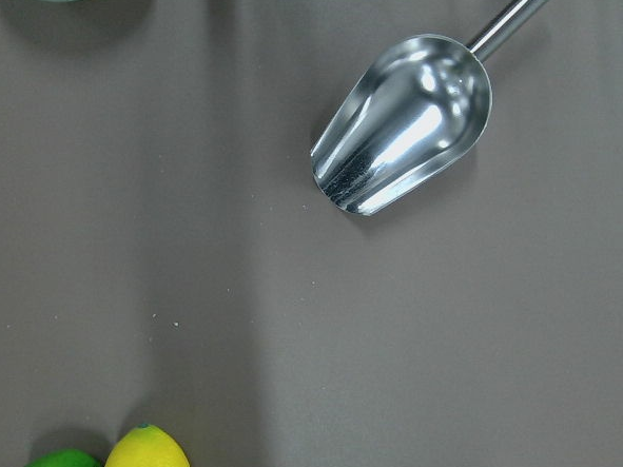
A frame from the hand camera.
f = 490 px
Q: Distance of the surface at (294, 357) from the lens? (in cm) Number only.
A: 39.7
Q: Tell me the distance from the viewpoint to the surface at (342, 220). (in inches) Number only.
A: 15.6
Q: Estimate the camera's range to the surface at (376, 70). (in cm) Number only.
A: 36.5
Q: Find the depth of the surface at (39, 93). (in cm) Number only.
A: 40.5
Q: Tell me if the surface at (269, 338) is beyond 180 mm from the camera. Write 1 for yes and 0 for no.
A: 1
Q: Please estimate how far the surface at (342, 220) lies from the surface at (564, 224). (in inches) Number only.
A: 7.0
